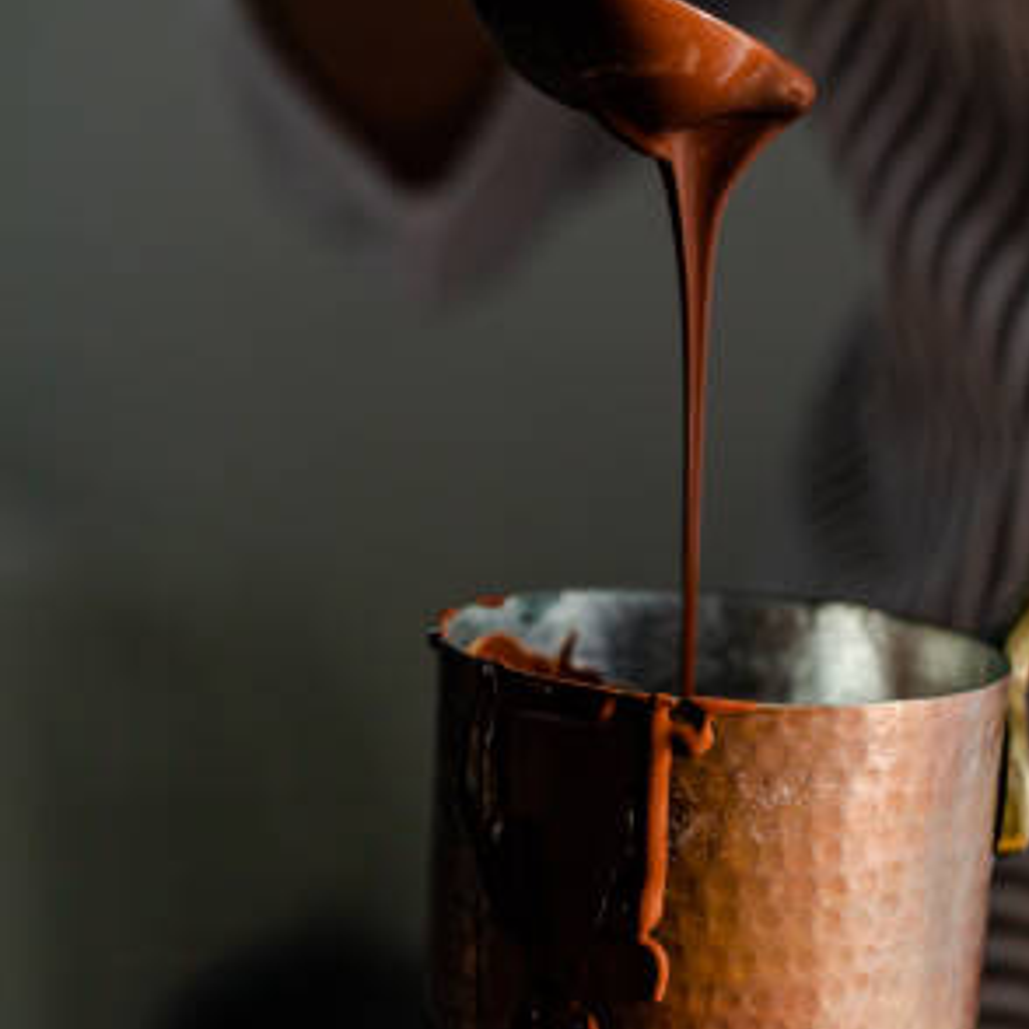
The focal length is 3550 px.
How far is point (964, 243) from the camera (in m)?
1.008
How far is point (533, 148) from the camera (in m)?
1.171
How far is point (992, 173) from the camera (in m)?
1.022
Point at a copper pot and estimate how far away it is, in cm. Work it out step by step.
Pixel: (719, 838)
Opposite edges: (439, 852), (1027, 824)
Size in pixels = sqrt((1027 - 439)^2 + (852 - 824)^2) = 589 px
Actual size ≈ 11.5 cm
Distance from the camera = focal length * actual size / size in pixels = 3550 * 11.5 / 589 = 69.3 cm
